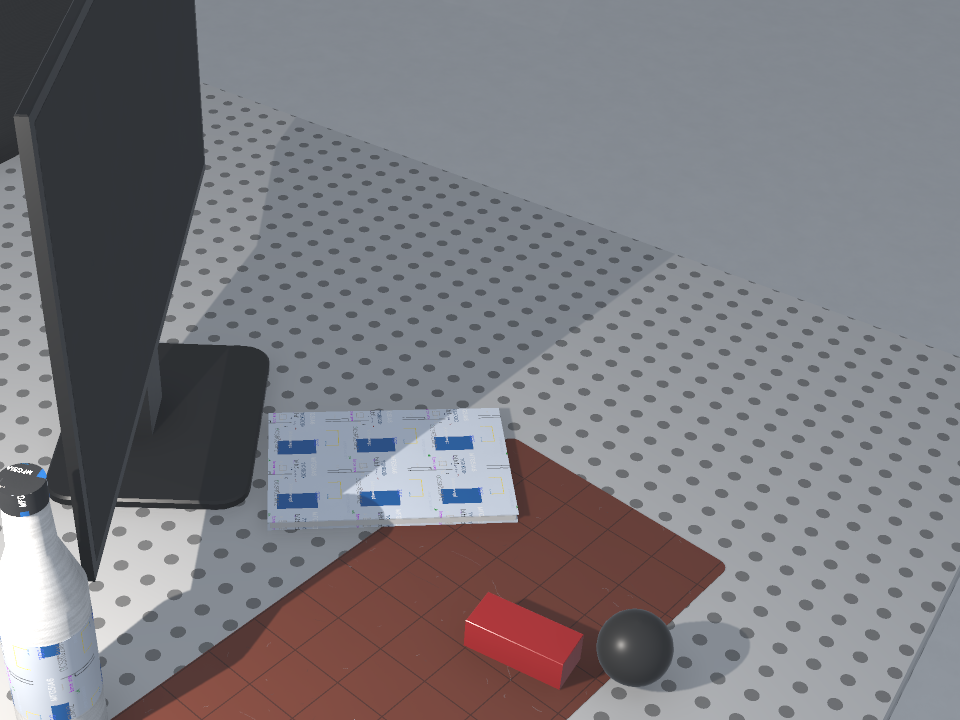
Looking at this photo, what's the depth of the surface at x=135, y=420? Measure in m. approximately 1.11 m
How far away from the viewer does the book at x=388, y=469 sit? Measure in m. approximately 1.23 m
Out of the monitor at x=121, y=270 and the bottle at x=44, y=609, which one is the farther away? the monitor
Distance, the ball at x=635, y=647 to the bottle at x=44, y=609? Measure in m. approximately 0.41 m
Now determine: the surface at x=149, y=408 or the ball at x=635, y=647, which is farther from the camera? the surface at x=149, y=408
